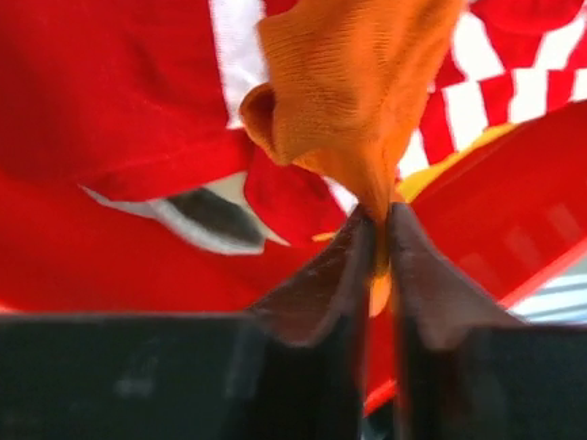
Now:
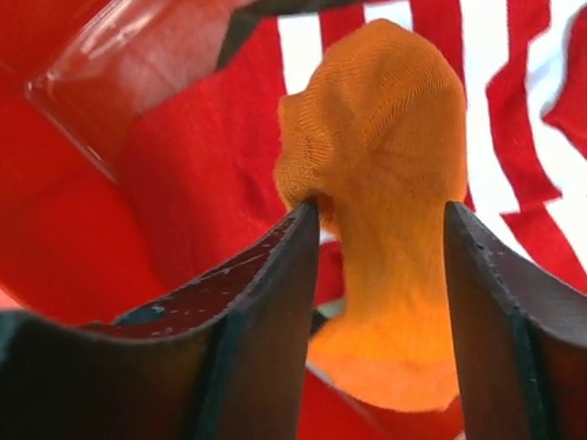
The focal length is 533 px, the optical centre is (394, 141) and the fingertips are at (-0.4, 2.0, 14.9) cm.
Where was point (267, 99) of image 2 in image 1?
out of view
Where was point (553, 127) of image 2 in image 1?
[476, 16]
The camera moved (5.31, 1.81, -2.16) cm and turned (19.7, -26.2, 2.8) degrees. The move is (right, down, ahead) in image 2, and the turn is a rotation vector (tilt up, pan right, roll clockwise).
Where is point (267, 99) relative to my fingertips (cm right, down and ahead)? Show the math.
Match in image 1: out of view, so can't triangulate
Depth ~ 18.1 cm
Right of the camera = (x - centre x) * depth / focal length = (267 - 394) * 18.1 / 533 = -4.3 cm
Down from the camera = (y - centre y) * depth / focal length = (99 - 141) * 18.1 / 533 = -1.4 cm
Offset = (right, down, depth) - fingertips = (-4.3, -1.4, 18.1) - (-0.4, 2.0, 14.9) = (-3.9, -3.4, 3.2) cm
Between the fingers? no
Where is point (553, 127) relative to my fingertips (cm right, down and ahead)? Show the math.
Match in image 1: (476, 16)
Lens distortion: small
Corrected for the turn = (476, 16) rotated by (-19.7, 26.2, -2.8) degrees = (760, 188)
Parallax in x = 760 - 553 = 207 px
Pixels from centre = 760 - 394 = 366 px
Depth = (focal length * move right - pixels from centre * move ahead) / parallax = (533 * 5.31 - 366 * (-2.16)) / 207 = (2830.23 - (-790.56)) / 207 = 3620.79 / 207 = 17.5 cm
Right of the camera = (x - centre x) * depth / focal length = (553 - 394) * 17.5 / 533 = 5.2 cm
Down from the camera = (y - centre y) * depth / focal length = (127 - 141) * 17.5 / 533 = -0.5 cm
Offset = (right, down, depth) - fingertips = (5.2, -0.5, 17.5) - (-0.4, 2.0, 14.9) = (5.6, -2.5, 2.6) cm
Between the fingers? no
